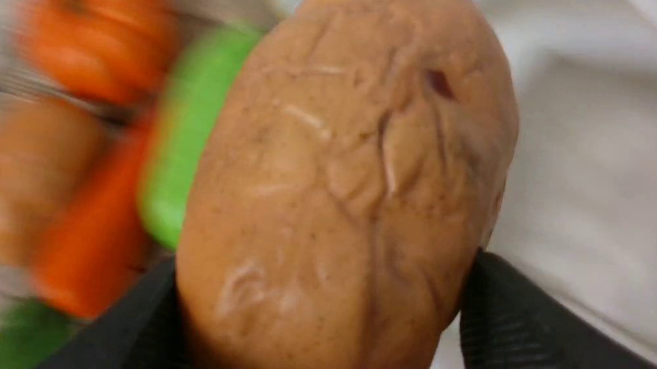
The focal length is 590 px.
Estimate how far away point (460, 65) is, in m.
0.097
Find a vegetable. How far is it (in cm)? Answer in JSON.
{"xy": [98, 40], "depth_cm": 31.9}
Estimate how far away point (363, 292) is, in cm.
8.0
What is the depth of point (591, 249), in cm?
30.5
